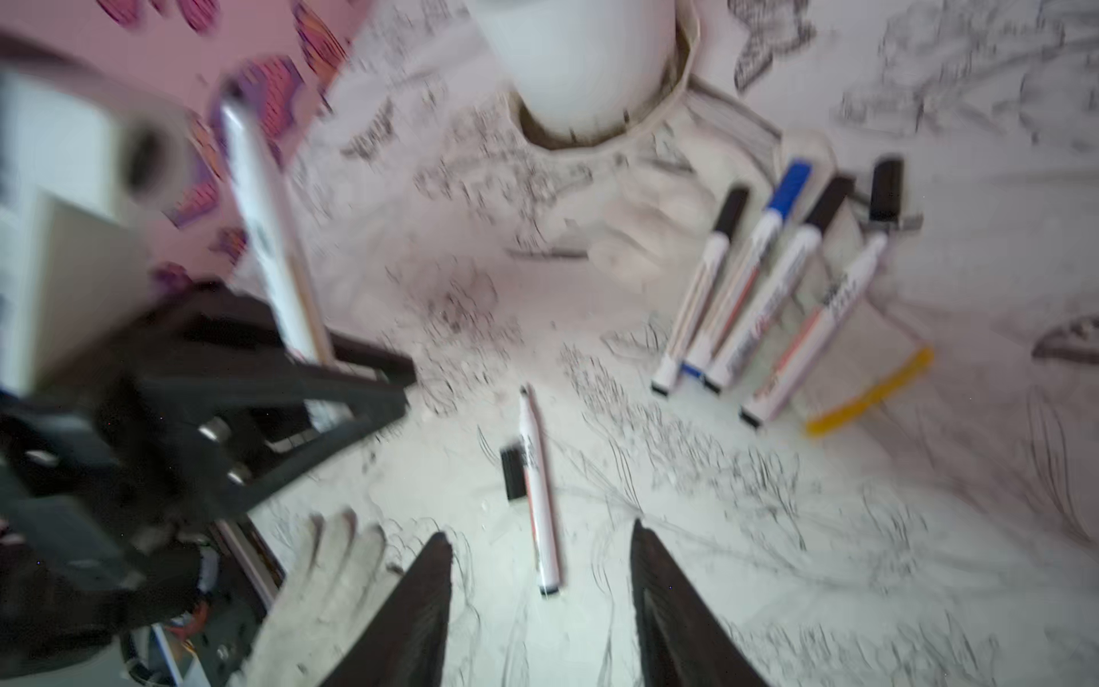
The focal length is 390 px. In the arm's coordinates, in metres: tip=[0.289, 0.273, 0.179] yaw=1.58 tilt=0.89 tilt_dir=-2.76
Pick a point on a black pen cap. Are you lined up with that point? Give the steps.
Black pen cap: pixel (887, 187)
Going straight down, the gripper lands at: (651, 515)
Error right in the picture ≈ 0.151 m
Error up in the picture ≈ 0.170 m
Picture right, in the arm's axes = (cos(yaw), sin(yaw)) = (cos(1.58), sin(1.58)) = (-0.009, 1.000)
Picture up, in the arm's axes = (-sin(yaw), cos(yaw)) = (-1.000, -0.009)
Move = error right × picture right + error up × picture up = 0.151 × (-0.009, 1.000) + 0.170 × (-1.000, -0.009) = (-0.171, 0.149) m
Goal = tip + move = (0.289, 0.273) + (-0.171, 0.149) = (0.118, 0.422) m
Distance to move = √((-0.171)² + 0.149²) = 0.227 m
Lined up (within 0.02 m)? 0.227 ≥ 0.02, so no
